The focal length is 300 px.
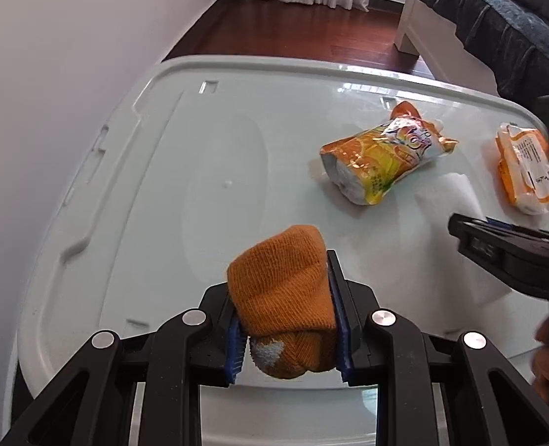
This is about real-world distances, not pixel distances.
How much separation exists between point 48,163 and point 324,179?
549mm

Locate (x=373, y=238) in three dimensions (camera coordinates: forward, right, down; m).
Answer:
(0.236, 0.080, 0.014)

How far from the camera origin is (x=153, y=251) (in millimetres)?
219

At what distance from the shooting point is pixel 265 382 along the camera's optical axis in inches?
6.75

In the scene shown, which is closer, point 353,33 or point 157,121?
point 157,121

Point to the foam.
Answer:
(451, 194)

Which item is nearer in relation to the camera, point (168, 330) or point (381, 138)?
point (168, 330)

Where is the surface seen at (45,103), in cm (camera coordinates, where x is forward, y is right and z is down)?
(42.7, -44.5, -21.1)

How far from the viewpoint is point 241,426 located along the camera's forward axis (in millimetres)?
155

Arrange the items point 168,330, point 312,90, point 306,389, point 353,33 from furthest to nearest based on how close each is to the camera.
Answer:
point 353,33, point 312,90, point 306,389, point 168,330

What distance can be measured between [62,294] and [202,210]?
0.449ft

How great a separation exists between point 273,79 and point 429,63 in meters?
0.897

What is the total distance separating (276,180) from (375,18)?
1.844 metres

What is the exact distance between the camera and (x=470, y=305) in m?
0.201

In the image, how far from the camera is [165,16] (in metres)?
0.811

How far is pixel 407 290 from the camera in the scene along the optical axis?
0.211m

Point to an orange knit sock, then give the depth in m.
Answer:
(284, 293), 0.091 m

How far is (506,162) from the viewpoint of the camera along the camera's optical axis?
0.266 metres

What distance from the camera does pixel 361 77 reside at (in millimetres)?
365
